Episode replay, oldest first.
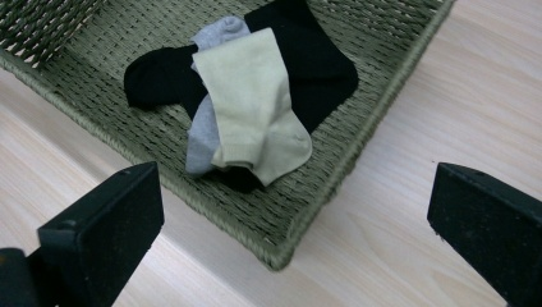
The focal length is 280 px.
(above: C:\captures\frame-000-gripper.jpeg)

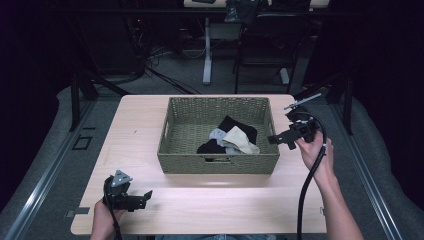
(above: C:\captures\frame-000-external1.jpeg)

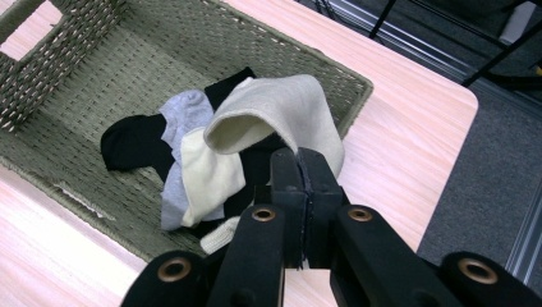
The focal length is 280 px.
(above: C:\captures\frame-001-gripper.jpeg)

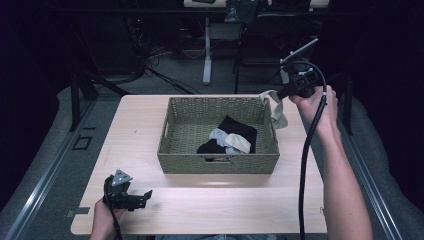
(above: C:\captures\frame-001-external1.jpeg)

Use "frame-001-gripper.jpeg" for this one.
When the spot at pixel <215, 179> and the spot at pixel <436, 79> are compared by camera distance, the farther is the spot at pixel <436, 79>.
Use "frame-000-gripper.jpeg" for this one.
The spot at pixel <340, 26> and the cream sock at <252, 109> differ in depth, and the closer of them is the cream sock at <252, 109>.
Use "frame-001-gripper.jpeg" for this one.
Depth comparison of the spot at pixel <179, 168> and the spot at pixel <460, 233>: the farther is the spot at pixel <460, 233>.
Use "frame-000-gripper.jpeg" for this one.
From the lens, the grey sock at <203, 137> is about twenty-seven centimetres away.
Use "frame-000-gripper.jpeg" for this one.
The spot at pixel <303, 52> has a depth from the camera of thirty centimetres.
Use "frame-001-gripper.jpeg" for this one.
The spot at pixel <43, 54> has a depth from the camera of thirty-five centimetres.
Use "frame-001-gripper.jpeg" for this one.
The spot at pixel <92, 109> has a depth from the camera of thirty-nine centimetres.
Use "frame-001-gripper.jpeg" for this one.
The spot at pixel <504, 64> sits one hundred fifteen centimetres from the camera.
